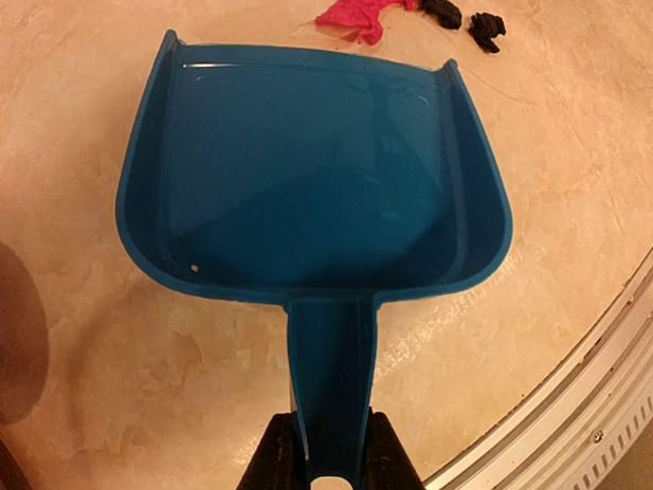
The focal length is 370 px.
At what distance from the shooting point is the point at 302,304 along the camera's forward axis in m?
0.084

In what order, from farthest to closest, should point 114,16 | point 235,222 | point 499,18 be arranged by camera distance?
point 499,18 > point 114,16 > point 235,222

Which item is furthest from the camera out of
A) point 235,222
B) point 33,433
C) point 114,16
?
point 114,16

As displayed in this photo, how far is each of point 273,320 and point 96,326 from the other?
9.7 cm

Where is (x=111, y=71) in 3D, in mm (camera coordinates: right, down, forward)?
(-130, -105, 183)

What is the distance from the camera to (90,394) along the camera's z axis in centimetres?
16.7

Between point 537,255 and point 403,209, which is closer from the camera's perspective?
point 403,209

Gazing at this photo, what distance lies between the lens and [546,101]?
220 millimetres

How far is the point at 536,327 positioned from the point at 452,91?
0.502ft

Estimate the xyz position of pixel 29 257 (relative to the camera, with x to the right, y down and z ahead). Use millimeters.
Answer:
(-171, 7, 168)

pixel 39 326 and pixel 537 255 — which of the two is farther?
pixel 537 255

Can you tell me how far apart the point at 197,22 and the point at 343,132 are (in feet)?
0.478

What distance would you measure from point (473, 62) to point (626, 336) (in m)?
0.229

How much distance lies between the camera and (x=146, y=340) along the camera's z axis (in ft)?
0.572

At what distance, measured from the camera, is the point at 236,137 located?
11.9 cm

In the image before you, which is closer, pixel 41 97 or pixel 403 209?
pixel 403 209

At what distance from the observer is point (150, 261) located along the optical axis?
83 mm

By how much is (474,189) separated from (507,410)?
15.6cm

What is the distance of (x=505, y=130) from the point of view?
0.696 ft

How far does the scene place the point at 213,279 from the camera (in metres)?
0.104

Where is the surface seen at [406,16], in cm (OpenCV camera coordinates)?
(5.3, -15.0, 21.1)

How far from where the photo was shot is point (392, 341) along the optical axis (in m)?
0.191

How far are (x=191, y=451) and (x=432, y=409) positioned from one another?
0.135 meters
